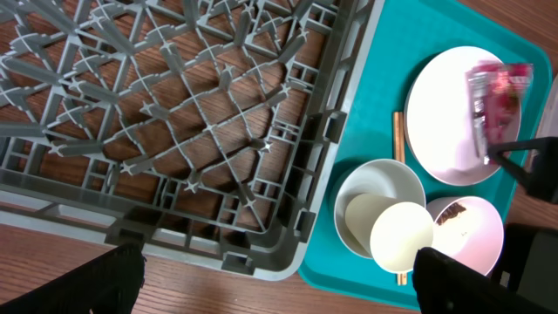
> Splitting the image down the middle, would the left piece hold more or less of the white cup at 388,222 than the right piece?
less
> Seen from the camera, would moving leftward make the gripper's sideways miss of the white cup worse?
yes
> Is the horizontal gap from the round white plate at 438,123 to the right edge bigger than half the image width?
no
